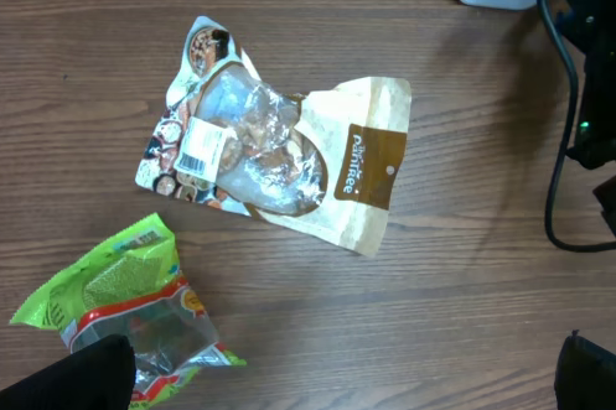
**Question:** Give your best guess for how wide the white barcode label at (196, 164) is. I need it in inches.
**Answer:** 1.4 in

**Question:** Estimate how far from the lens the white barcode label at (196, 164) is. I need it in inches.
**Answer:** 13.6 in

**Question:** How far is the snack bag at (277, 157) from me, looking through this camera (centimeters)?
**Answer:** 35.5 cm

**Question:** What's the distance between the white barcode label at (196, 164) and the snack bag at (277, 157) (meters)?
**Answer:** 0.069 m

